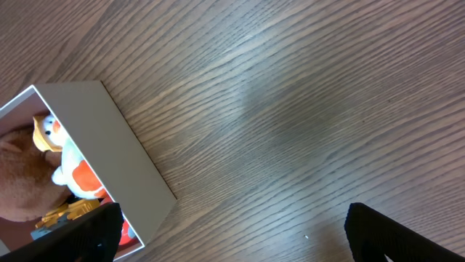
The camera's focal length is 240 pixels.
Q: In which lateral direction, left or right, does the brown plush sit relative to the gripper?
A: Left
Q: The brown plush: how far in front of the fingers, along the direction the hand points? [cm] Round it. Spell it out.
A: Fifteen centimetres
